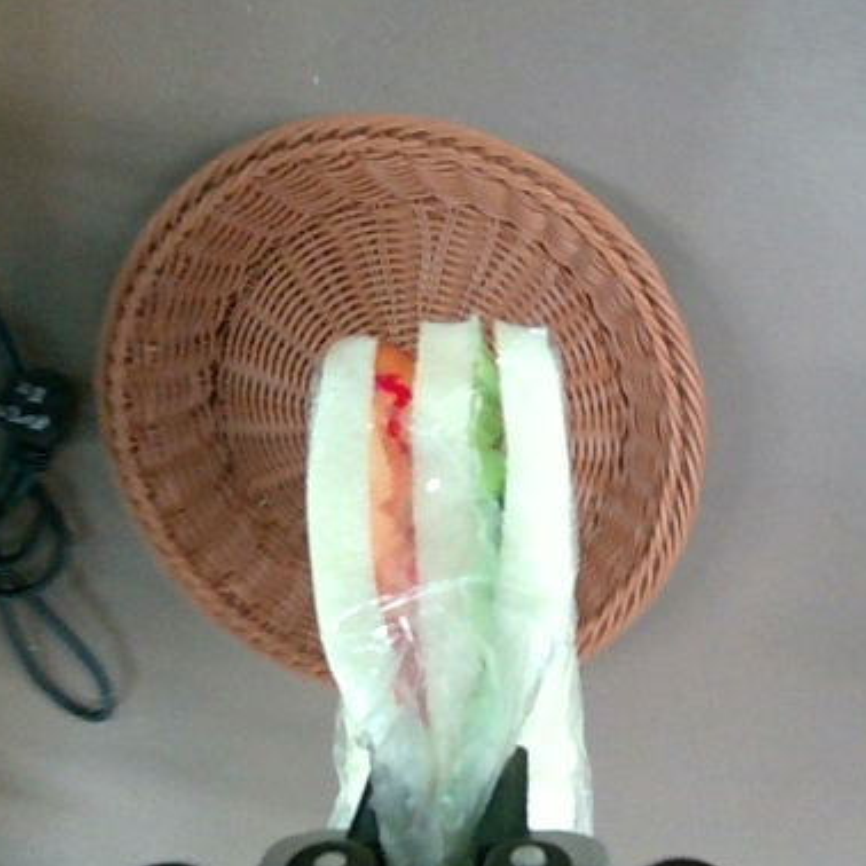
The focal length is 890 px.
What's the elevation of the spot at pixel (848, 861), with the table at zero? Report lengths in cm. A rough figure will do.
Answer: About 0 centimeters.
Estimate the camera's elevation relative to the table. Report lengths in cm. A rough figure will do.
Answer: About 45 centimeters.
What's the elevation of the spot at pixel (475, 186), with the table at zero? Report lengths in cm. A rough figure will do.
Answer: About 3 centimeters.
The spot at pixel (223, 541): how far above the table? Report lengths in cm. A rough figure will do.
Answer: About 3 centimeters.
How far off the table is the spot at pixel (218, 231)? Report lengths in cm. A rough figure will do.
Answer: About 3 centimeters.
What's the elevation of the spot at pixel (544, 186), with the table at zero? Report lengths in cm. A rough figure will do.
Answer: About 4 centimeters.
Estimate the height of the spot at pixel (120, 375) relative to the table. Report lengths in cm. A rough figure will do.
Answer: About 5 centimeters.
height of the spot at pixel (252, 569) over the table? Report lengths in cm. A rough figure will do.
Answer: About 3 centimeters.
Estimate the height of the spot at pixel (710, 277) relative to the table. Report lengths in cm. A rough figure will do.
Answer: About 0 centimeters.
